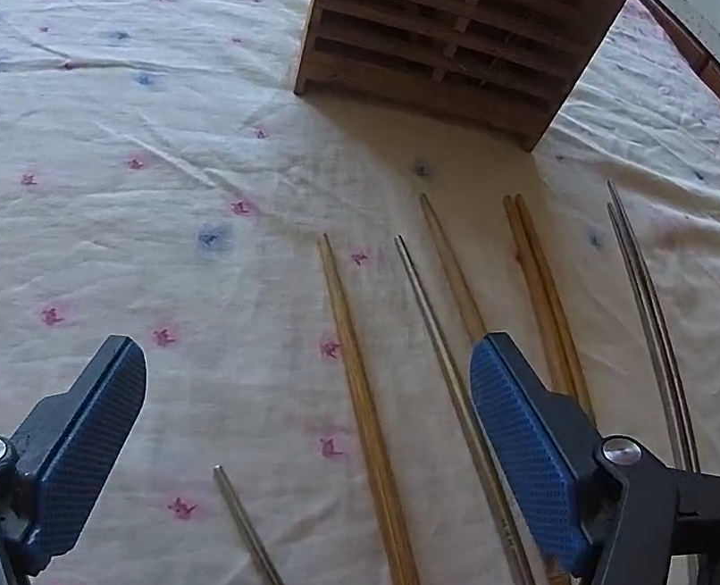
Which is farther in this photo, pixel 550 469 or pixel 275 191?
pixel 275 191

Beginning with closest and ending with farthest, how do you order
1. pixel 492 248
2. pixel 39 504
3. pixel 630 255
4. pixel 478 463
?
pixel 39 504, pixel 478 463, pixel 492 248, pixel 630 255

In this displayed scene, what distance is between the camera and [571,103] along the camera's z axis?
0.345 m

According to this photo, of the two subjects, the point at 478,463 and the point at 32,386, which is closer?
the point at 32,386

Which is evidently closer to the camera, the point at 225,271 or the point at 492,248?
the point at 225,271

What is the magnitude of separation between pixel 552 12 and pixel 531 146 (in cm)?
8.6

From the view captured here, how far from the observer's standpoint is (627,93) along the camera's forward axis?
0.386 m

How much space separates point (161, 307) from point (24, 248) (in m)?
0.057

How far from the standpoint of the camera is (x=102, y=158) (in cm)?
20.5

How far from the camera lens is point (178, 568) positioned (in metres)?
0.140

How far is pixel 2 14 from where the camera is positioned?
0.767ft

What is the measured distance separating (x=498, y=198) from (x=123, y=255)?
177mm

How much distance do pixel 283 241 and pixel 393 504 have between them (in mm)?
107

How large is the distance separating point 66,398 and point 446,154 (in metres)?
0.227

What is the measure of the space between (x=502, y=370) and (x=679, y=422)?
0.176 meters

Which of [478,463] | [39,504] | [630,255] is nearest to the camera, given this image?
[39,504]

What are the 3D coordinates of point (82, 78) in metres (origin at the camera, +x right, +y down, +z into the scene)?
(-0.133, -0.100, 0.226)

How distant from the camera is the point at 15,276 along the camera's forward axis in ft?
0.548

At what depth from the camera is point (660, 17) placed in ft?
1.779

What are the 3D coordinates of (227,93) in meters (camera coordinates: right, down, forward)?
(-0.064, -0.096, 0.250)

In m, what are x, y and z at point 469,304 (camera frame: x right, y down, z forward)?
(0.044, 0.005, 0.220)

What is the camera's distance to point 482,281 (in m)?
0.233

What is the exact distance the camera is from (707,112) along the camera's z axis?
16.93 inches
